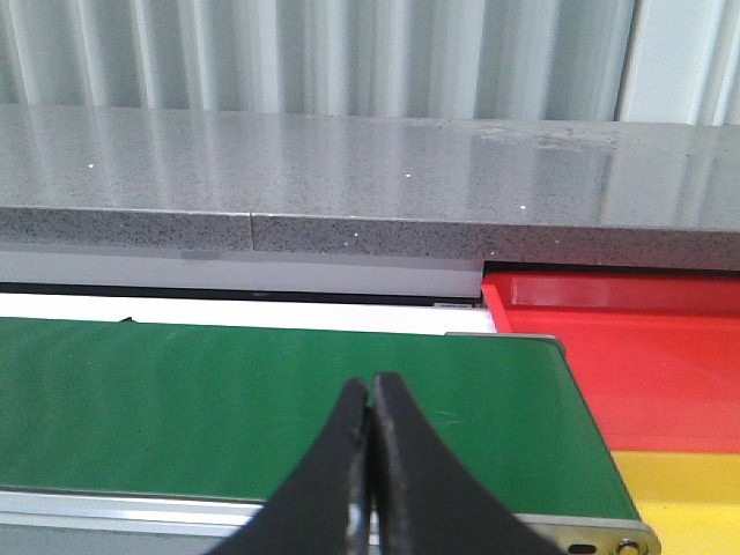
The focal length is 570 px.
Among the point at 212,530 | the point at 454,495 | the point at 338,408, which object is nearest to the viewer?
the point at 454,495

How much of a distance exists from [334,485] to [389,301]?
50.6 centimetres

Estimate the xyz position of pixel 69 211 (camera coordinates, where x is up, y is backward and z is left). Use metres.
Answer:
(0.049, -0.536, 0.277)

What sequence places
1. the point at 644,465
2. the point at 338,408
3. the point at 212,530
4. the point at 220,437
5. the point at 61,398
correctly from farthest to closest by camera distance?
the point at 644,465
the point at 61,398
the point at 220,437
the point at 212,530
the point at 338,408

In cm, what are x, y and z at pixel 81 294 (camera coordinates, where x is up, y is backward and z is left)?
(-3.1, -58.8, 29.2)

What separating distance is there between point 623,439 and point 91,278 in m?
0.502

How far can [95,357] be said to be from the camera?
1.153 ft

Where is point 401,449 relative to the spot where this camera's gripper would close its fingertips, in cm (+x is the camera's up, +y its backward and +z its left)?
(0.5, 3.3, -0.2)

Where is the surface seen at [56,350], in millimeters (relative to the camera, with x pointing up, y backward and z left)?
(-54, -357, 193)

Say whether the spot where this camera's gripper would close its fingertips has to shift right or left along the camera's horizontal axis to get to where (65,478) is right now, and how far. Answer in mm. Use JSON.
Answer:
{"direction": "left", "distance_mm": 141}

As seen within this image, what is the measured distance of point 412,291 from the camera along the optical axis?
577 mm

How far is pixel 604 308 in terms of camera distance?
552 mm

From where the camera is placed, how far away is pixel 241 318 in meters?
0.544

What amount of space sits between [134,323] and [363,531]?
1.179 feet

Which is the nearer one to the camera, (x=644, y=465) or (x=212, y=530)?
(x=212, y=530)

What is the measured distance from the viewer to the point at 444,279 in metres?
0.564

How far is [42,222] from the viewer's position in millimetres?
542

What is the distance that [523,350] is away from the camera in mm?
366

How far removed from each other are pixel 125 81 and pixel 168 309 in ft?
1.956

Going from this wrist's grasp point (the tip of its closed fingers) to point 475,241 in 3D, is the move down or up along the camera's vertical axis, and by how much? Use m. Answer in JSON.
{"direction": "up", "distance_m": 0.053}

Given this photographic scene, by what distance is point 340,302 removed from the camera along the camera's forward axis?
582mm

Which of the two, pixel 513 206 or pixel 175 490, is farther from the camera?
pixel 513 206

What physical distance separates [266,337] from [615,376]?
281mm

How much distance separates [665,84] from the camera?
92.1cm

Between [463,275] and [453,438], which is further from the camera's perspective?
[463,275]

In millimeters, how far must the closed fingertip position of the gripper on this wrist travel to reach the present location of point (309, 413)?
200

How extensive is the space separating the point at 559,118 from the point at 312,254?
600 mm
